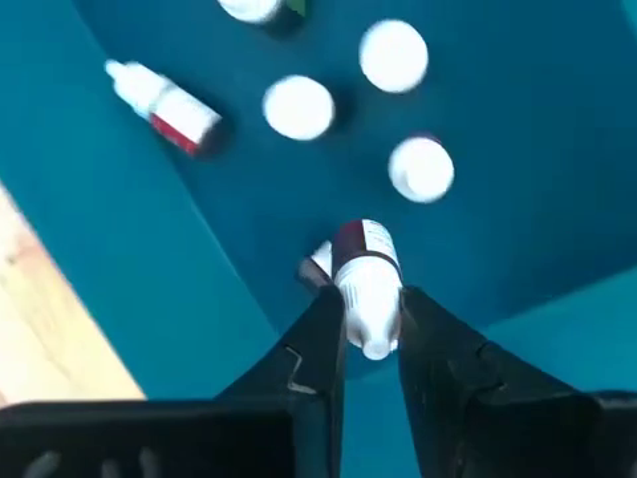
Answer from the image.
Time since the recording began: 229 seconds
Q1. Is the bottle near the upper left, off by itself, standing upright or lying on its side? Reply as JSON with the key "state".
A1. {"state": "lying on its side"}

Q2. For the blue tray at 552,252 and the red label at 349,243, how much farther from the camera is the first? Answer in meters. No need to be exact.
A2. Estimated 0.04 m.

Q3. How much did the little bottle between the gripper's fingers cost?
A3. The photo doesn't show a price, so I can't tell what it cost.

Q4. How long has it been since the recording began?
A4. It has been 229 seconds since the recording began.

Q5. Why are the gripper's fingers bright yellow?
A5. They aren't yellow; the gripper's fingers are black.

